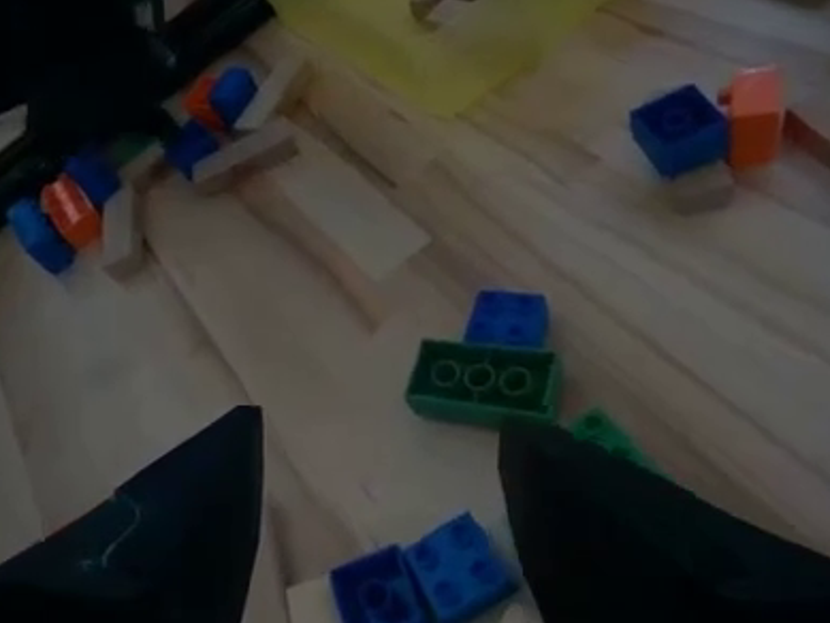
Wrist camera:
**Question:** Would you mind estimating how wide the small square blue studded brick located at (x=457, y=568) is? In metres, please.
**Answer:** I'd put it at 0.032 m.

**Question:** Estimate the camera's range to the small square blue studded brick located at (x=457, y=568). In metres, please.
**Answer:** The camera is 0.271 m from the small square blue studded brick located at (x=457, y=568).

